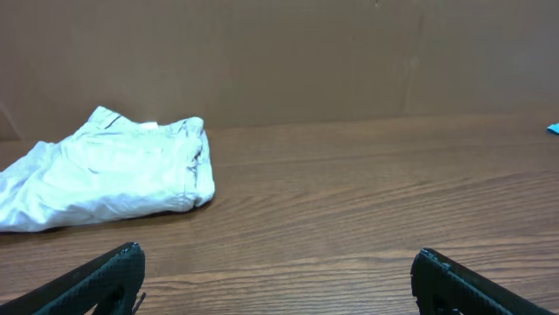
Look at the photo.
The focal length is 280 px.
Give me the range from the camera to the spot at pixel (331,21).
20.7 in
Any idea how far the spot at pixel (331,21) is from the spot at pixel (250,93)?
8.1 in
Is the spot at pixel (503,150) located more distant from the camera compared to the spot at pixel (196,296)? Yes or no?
yes
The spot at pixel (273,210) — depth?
14.9 in
